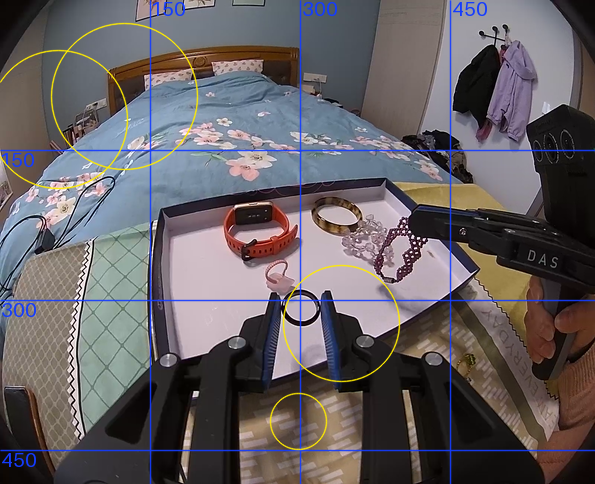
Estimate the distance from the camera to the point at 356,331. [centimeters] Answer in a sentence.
The point at 356,331 appears at a camera distance of 8.9 cm.

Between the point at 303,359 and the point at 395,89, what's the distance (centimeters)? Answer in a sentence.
In the real scene, the point at 303,359 and the point at 395,89 are separated by 243.6 cm, point to point.

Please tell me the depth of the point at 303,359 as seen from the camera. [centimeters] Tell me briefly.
The point at 303,359 is at a depth of 14.9 cm.

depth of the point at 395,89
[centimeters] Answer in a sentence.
The camera sees the point at 395,89 at a depth of 175.7 cm.

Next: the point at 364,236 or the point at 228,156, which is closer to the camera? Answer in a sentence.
Comparing the point at 364,236 with the point at 228,156, the nearer to the camera is the point at 364,236.

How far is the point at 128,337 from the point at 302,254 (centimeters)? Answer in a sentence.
The Euclidean distance from the point at 128,337 to the point at 302,254 measures 18.0 cm.

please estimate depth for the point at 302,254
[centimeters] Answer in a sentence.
The range from the camera to the point at 302,254 is 22.4 cm.

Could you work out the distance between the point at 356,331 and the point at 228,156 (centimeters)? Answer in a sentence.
The point at 356,331 and the point at 228,156 are 49.1 cm apart.

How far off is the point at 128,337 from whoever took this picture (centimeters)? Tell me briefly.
The depth of the point at 128,337 is 13.5 cm.

